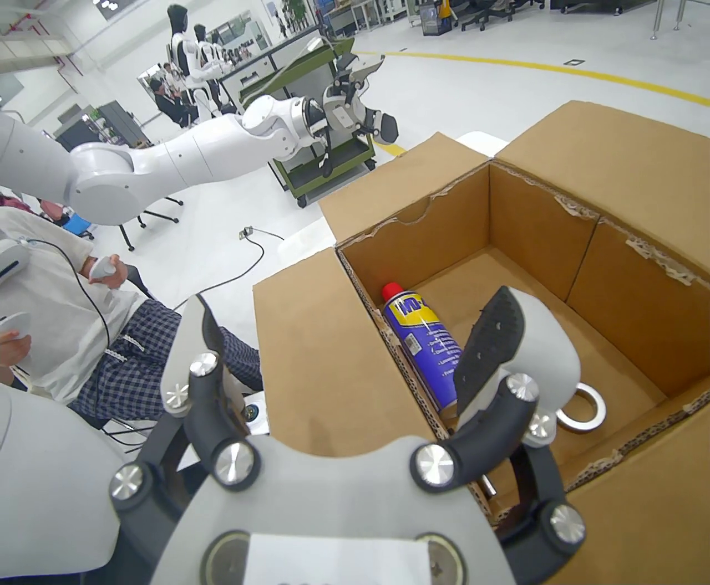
What's the depth of the spot at (242,72) in this frame?
Options: 74.4 cm | 16.2 cm | 34.7 cm | 159.3 cm
159.3 cm
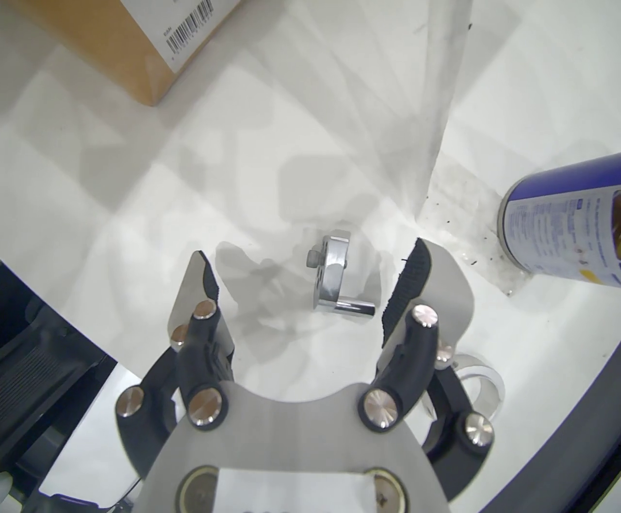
What's the depth of the spot at (55,295) in this frame?
Options: 6.8 cm | 13.8 cm | 28.2 cm
13.8 cm
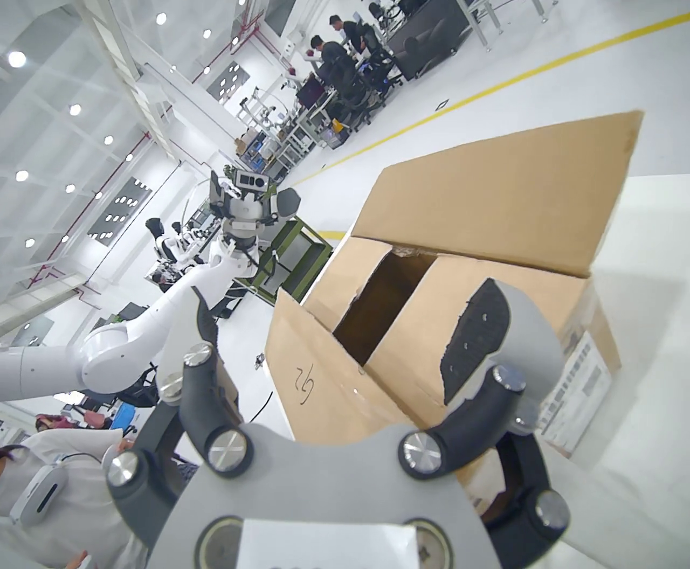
What's the depth of the olive-green metal-framed stand @ (309,243) in this frame?
Options: 105.6 cm | 225.0 cm | 154.1 cm | 328.6 cm
225.0 cm
